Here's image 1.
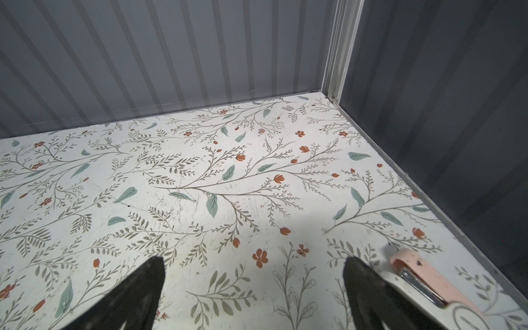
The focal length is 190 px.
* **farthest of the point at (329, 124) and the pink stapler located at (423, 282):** the point at (329, 124)
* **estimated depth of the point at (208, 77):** 41.8 cm
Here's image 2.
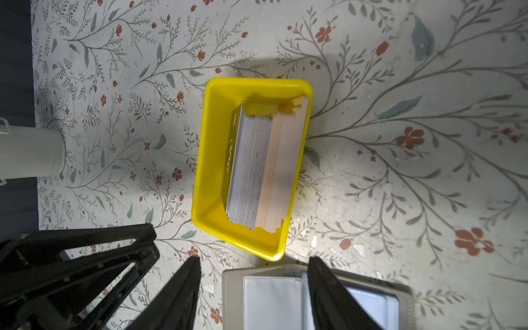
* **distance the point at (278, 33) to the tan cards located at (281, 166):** 12.7 cm
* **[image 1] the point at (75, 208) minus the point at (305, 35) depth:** -14.0 cm
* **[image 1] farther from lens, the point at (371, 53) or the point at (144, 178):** the point at (371, 53)
